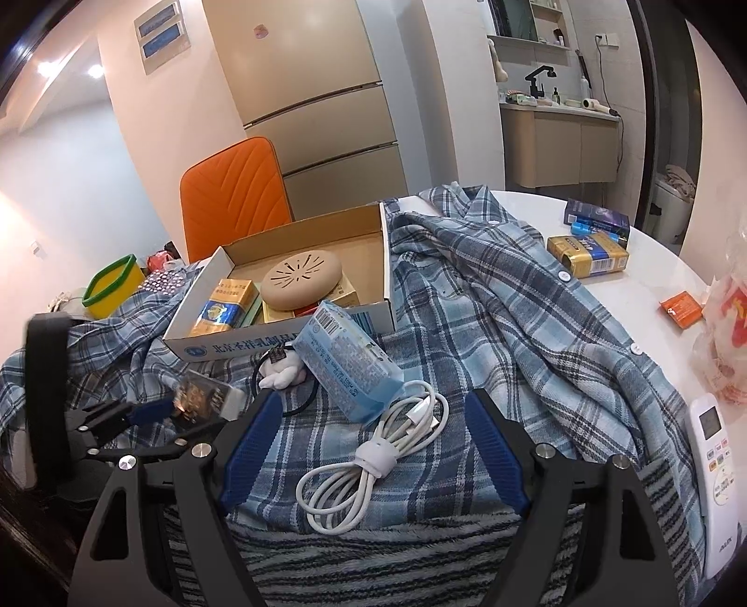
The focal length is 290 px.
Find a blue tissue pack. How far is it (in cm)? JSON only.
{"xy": [362, 380], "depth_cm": 16.7}
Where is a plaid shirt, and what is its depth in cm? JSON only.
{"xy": [486, 313], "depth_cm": 22.2}
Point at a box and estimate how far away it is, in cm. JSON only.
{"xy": [587, 256], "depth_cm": 21.5}
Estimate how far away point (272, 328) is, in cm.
22.2
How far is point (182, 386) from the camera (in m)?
0.19
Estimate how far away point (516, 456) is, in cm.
6.5
